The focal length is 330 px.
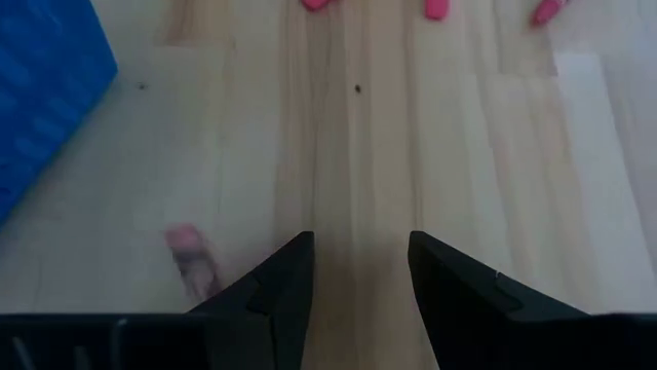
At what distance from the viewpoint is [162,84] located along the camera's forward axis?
4.71 inches

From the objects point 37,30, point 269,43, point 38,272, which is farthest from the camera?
point 269,43

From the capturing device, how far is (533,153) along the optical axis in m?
0.132

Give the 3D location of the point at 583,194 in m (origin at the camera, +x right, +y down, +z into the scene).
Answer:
(0.099, 0.003, 0.130)

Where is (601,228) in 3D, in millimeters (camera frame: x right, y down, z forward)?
(104, 16, 128)

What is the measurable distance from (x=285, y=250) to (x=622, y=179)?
0.139 m

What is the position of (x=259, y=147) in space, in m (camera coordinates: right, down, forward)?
(-0.026, -0.014, 0.119)

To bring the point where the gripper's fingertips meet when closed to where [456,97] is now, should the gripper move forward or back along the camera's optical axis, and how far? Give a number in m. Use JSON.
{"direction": "forward", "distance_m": 0.024}

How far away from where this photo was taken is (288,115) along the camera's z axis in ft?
0.403

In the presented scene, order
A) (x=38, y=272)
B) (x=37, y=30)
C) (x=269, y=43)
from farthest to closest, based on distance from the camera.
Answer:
(x=269, y=43), (x=38, y=272), (x=37, y=30)

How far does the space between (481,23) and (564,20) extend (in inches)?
1.60

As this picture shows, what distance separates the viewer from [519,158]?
0.130m

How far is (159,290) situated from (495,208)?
0.392 feet

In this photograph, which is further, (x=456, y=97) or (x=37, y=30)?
(x=456, y=97)

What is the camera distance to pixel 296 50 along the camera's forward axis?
0.424ft

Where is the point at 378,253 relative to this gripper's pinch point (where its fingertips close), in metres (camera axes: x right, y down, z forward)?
(0.005, 0.004, 0.006)

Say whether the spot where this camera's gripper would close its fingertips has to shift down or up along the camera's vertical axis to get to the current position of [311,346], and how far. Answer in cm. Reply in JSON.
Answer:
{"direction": "down", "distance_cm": 3.2}

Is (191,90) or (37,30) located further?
(191,90)

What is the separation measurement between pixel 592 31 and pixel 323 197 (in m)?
0.146

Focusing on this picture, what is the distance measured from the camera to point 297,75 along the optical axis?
12.7 cm

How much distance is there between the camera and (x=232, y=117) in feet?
0.394

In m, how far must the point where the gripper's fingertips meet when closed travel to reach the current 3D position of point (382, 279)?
0.015

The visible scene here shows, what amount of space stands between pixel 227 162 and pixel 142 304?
5.2cm

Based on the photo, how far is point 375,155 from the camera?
123 millimetres

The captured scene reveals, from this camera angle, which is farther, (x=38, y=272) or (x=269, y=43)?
(x=269, y=43)

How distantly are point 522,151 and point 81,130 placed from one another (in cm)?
16.1

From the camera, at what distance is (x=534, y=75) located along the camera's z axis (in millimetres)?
140
